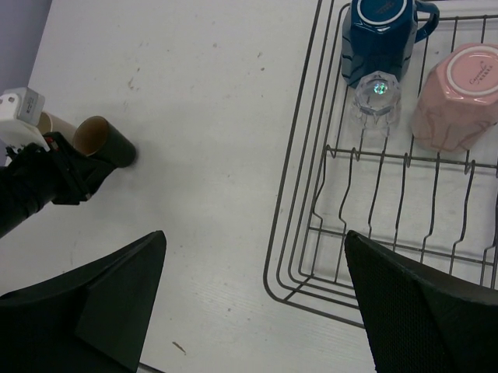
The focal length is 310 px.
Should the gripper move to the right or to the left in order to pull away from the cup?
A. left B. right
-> A. left
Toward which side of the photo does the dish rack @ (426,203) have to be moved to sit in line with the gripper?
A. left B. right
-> A. left
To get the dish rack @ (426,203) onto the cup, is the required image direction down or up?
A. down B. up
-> B. up
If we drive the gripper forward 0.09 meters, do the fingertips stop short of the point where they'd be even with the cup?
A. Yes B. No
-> A. Yes
